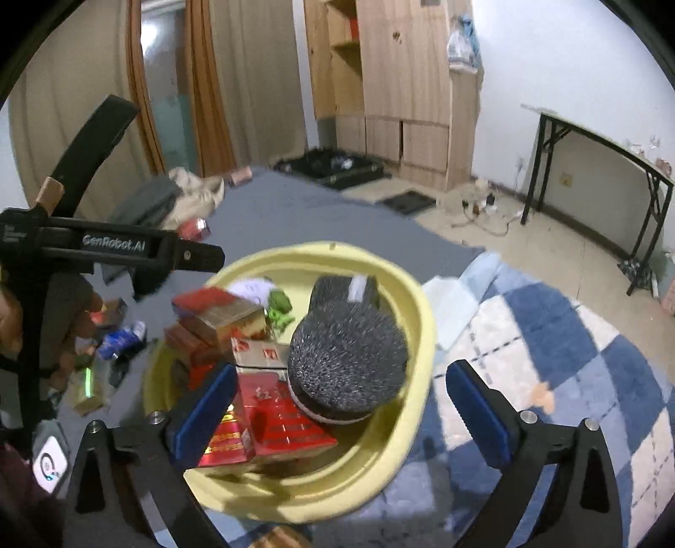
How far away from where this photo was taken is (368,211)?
417 mm

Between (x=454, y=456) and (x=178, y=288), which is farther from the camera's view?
(x=178, y=288)

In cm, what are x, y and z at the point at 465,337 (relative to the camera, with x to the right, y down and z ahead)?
(11.4, 3.9, 20.9)

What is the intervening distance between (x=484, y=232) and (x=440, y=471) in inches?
50.36

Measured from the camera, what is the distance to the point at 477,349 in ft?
0.65

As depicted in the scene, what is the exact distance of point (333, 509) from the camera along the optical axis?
0.375 feet

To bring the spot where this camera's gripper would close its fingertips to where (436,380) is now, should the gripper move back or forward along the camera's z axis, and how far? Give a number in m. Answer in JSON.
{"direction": "forward", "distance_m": 0.059}

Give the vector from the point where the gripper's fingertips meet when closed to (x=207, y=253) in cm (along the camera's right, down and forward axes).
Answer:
(-8.0, -6.1, 1.6)

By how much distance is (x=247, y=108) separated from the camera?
1.41 meters

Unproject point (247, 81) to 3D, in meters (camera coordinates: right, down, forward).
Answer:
(-0.620, -1.469, 1.286)

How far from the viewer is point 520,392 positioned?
162 millimetres

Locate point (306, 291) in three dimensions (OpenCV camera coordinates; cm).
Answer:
(-3.3, -0.2, 28.2)

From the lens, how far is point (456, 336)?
211mm

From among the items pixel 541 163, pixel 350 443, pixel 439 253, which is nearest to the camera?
pixel 350 443

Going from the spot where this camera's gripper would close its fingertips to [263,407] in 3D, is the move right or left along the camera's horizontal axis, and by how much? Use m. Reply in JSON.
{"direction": "left", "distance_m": 0.046}

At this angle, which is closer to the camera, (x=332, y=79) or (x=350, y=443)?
(x=350, y=443)

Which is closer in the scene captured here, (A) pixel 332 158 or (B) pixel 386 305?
(B) pixel 386 305

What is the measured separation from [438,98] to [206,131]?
1.47m

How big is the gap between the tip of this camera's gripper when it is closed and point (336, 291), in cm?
8.8

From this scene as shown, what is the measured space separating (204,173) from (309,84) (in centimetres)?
104.6

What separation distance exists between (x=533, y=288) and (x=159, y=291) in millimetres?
499

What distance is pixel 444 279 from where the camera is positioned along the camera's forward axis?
10.34 inches

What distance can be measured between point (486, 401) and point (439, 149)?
1.67 m

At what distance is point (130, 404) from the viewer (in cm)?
20.3

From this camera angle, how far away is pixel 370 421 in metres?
0.17

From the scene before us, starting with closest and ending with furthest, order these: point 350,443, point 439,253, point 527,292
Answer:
point 350,443 < point 527,292 < point 439,253

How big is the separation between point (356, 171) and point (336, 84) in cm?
88.1
